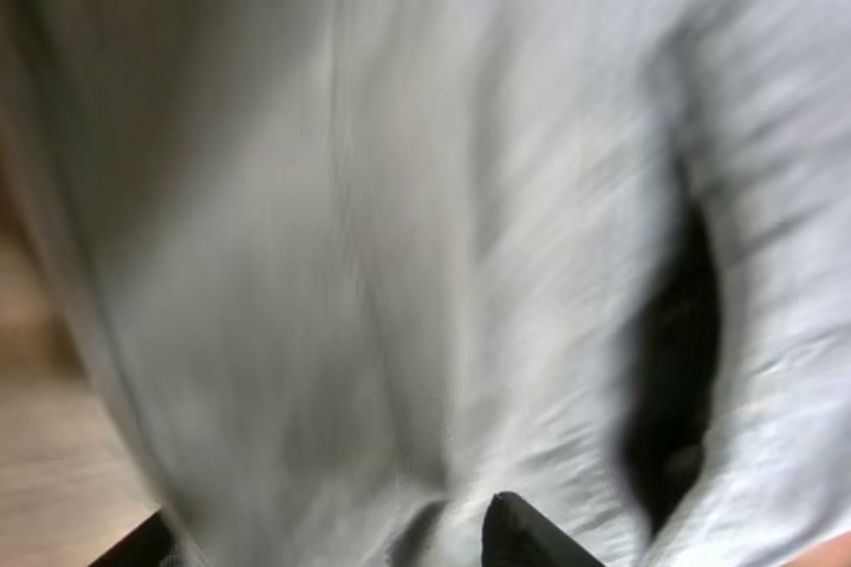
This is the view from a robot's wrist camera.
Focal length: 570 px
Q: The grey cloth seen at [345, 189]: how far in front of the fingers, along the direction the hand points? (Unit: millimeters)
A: 23
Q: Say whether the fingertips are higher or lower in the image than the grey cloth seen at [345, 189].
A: Lower
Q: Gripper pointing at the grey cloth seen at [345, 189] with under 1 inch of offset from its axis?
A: No
